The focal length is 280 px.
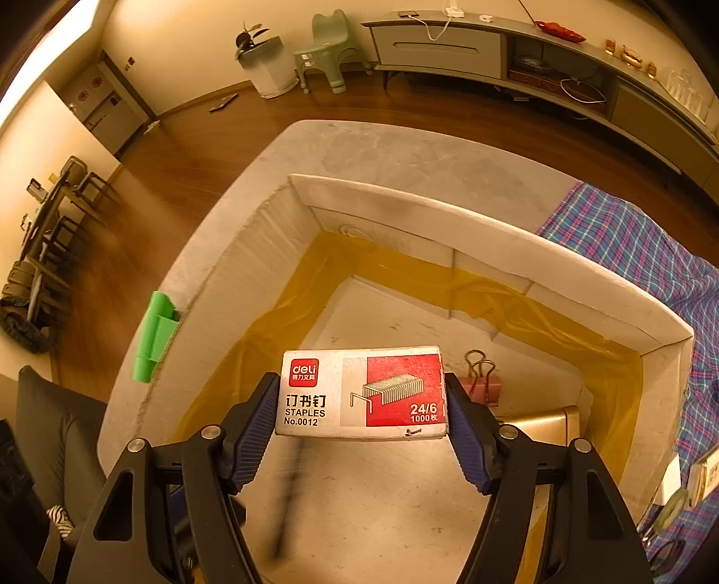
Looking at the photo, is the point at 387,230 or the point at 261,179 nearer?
the point at 387,230

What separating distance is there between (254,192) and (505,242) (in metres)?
0.34

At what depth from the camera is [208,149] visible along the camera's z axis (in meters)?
1.45

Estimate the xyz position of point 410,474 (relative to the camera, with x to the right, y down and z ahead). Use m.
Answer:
(0.036, 0.120, 0.167)

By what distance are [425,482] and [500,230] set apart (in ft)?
0.55

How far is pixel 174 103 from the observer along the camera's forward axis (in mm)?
2383

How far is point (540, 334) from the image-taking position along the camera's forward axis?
0.447 feet

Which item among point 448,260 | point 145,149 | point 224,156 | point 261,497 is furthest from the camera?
point 145,149

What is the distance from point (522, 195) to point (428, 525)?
12.01 inches

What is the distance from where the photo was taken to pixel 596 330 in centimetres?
10.0

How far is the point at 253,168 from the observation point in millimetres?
359

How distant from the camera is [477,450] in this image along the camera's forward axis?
0.07 metres

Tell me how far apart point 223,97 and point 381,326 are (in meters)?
3.03

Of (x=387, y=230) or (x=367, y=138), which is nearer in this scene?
(x=387, y=230)

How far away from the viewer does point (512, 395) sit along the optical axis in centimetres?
16.8

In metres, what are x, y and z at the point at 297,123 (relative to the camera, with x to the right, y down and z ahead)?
(-0.104, -0.302, 0.383)

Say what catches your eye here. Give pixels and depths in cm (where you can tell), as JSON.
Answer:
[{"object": "pink binder clip", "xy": [483, 382], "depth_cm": 16.8}, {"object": "white foam container", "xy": [494, 234], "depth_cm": 9.4}, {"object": "plaid cloth", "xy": [629, 242]}]

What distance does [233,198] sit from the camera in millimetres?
341
